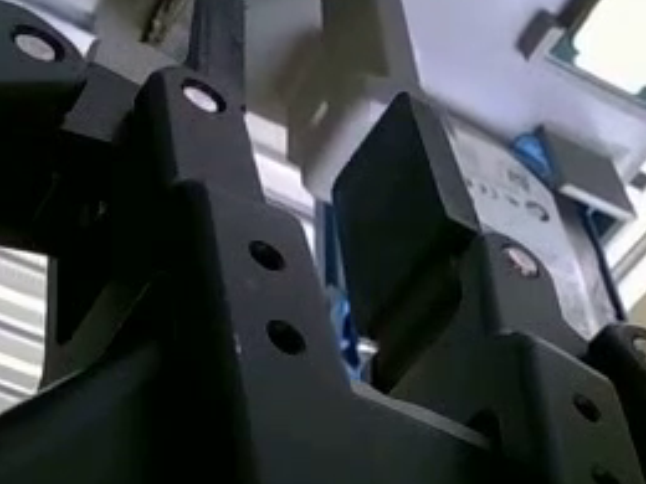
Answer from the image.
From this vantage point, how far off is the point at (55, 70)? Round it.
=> 10 cm
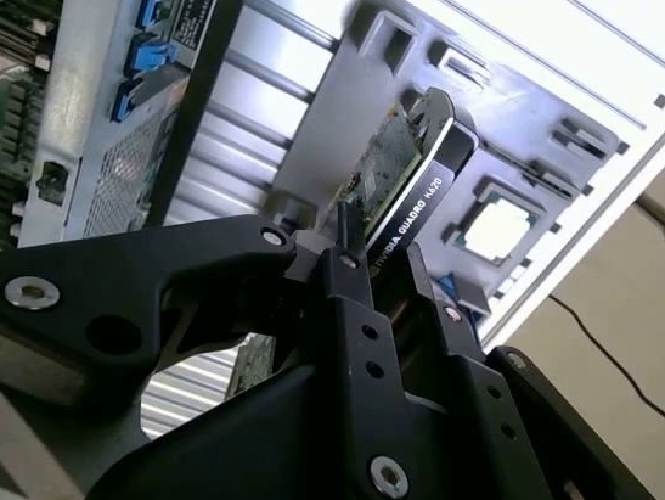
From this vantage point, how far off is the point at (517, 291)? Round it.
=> 43 cm
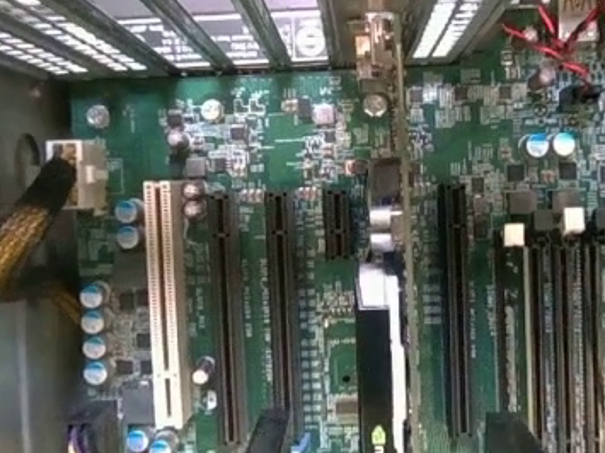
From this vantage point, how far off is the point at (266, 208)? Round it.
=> 24 cm
